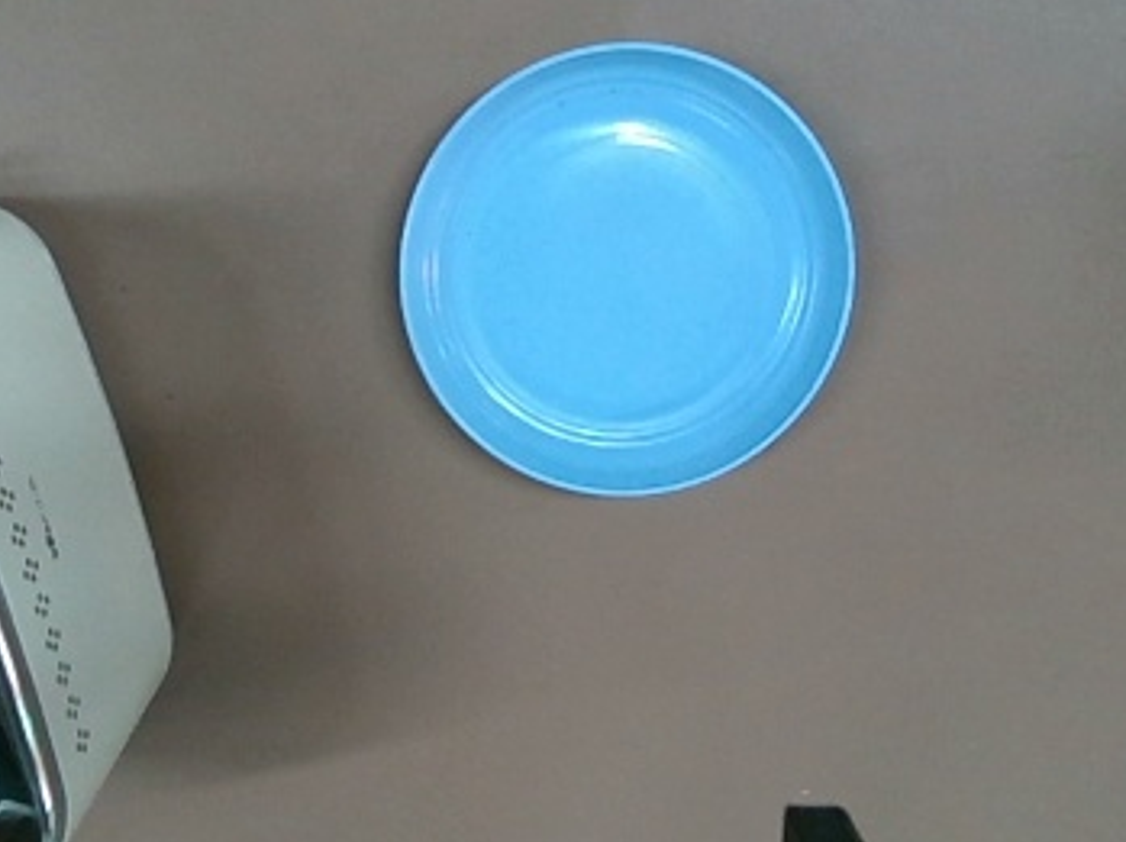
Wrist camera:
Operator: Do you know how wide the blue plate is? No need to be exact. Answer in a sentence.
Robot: I'd put it at 20 cm.
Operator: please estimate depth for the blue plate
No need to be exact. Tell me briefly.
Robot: 56 cm, roughly.
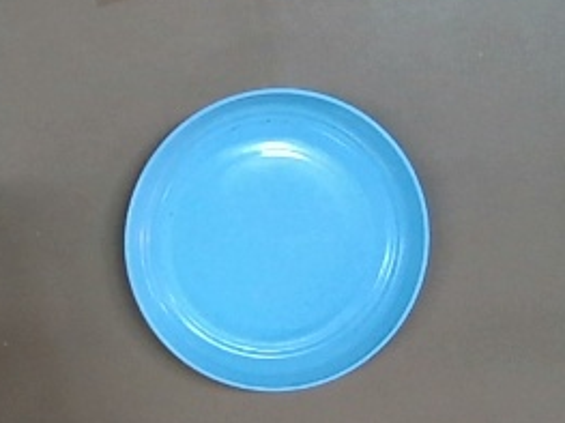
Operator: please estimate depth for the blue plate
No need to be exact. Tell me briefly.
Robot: 55 cm, roughly.
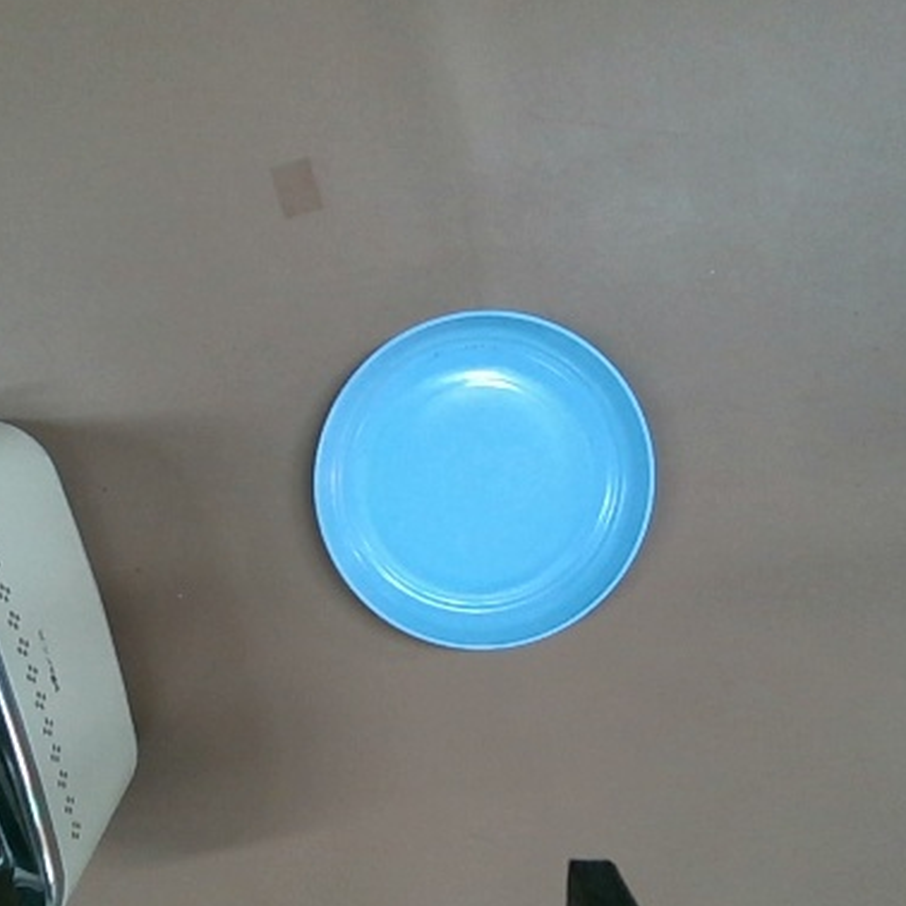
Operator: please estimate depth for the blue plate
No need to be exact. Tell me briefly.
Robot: 55 cm, roughly.
